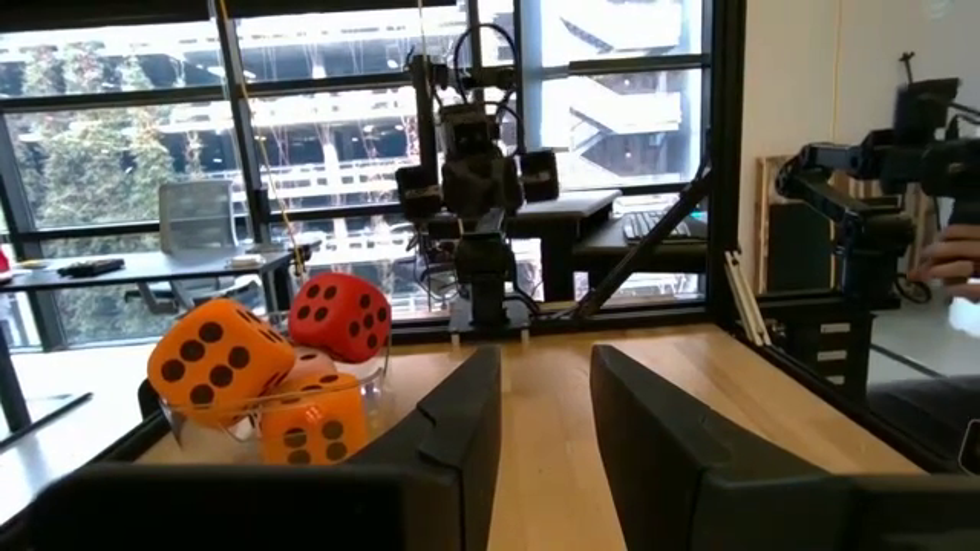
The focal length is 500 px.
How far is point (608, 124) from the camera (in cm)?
285.5
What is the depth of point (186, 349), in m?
0.40
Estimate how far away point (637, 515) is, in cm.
8.0
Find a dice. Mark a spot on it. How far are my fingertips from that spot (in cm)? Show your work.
Where the fingertips would meet: at (540, 366), depth ≈ 11.0 cm
Dice: at (342, 311), depth ≈ 51.1 cm
Forward = object depth − fingertip depth = 51.1 − 11.0 = 40.1 cm
Right of the fingertips ≈ -16.7 cm
Down from the fingertips ≈ 1.3 cm
Total distance = √(forward² + right² + down²) = √(40.1² + (-16.7)² + 1.3²) = 43.5 cm
